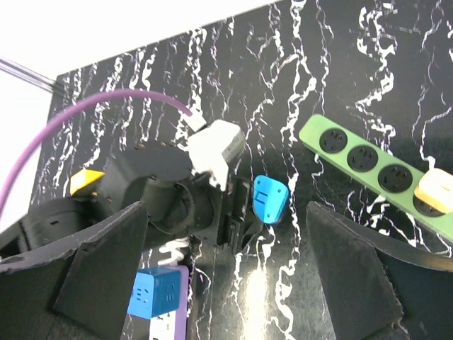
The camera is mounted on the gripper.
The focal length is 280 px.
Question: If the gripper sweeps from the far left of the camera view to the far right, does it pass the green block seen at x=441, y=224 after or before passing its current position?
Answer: after

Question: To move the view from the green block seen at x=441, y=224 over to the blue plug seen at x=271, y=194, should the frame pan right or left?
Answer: left

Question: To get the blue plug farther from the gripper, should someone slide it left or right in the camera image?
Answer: right

